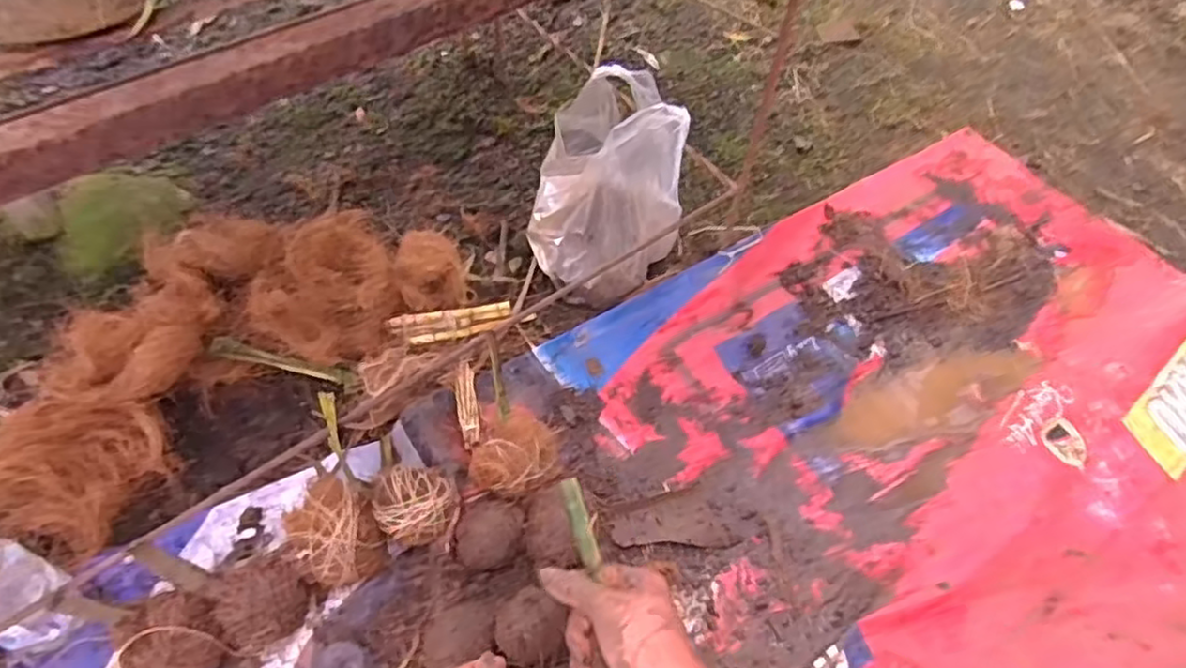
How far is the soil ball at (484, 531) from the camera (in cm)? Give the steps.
Edge pixels: (488, 499), (488, 571)
Physical size ≈ 6.9 cm
Apparent size = 571 − 499 = 72 px
Focal length ≈ 680 px
Distance from the camera = focal length × physical size ÷ apparent size = 680 × 6.9 ÷ 72 = 65.2 cm
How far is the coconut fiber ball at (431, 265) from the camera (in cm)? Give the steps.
Edge pixels: (431, 229), (431, 311)
Physical size ≈ 10.1 cm
Apparent size = 311 − 229 = 82 px
Distance from the camera = focal length × physical size ÷ apparent size = 680 × 10.1 ÷ 82 = 83.8 cm
